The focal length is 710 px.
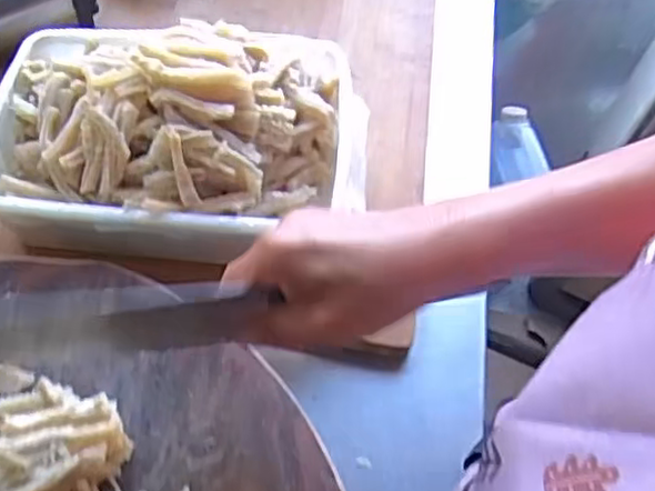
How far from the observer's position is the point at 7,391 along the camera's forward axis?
1.491ft

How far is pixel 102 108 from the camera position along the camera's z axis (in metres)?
0.524

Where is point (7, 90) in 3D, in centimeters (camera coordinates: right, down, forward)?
(-27.8, -13.4, 57.0)

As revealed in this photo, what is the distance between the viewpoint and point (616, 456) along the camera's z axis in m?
0.253

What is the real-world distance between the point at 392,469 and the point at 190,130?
28.9 centimetres

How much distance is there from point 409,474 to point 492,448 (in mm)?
270

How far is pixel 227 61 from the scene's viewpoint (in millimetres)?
555

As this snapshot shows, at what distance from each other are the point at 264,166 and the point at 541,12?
112.1 cm

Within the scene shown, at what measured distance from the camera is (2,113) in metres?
0.551

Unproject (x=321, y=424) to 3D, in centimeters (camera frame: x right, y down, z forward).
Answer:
(-1.0, 13.3, 55.5)

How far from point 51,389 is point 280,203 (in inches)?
8.46

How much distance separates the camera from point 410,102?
0.729 metres

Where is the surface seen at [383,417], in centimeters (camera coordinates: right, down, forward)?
(3.5, 12.7, 56.6)

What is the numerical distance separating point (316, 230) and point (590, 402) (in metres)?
0.147

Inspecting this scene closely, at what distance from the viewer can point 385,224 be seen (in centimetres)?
37.0

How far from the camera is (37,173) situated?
550 millimetres

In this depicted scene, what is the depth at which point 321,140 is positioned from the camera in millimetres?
588
